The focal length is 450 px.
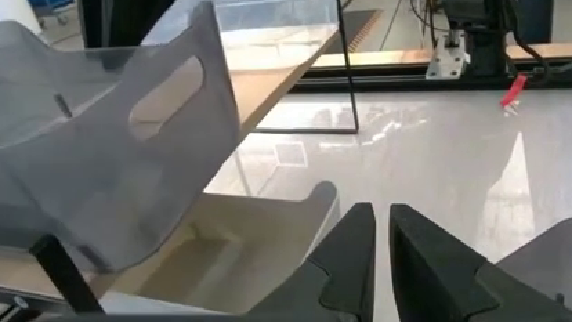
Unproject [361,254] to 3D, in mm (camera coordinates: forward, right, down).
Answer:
(76, 13, 16)

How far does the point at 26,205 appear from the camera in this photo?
206 millimetres

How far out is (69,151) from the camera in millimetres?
207

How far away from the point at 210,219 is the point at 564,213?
354mm

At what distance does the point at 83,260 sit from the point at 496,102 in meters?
0.523

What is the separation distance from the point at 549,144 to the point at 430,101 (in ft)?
0.608

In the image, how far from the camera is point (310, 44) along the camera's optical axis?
18.15 inches

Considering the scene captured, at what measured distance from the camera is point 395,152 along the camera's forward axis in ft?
1.733

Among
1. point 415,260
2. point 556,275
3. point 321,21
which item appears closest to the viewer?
point 415,260

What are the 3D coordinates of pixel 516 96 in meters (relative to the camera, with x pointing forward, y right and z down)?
(0.569, 0.312, -0.088)

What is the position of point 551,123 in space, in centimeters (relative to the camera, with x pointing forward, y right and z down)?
(49.7, 31.7, -4.4)

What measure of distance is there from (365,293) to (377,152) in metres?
0.486

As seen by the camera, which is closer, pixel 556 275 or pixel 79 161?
pixel 79 161

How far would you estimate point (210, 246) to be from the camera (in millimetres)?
467

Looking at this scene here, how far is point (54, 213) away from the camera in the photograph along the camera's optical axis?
207 mm

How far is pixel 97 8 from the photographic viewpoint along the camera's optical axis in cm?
28.0

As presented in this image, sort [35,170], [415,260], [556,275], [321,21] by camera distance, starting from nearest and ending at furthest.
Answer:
[415,260] < [35,170] < [556,275] < [321,21]

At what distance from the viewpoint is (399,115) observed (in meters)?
0.601

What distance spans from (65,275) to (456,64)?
571 mm

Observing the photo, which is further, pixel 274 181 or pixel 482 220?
pixel 274 181

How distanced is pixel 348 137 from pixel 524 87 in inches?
10.00

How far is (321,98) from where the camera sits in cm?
70.5

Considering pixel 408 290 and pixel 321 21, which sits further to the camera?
pixel 321 21
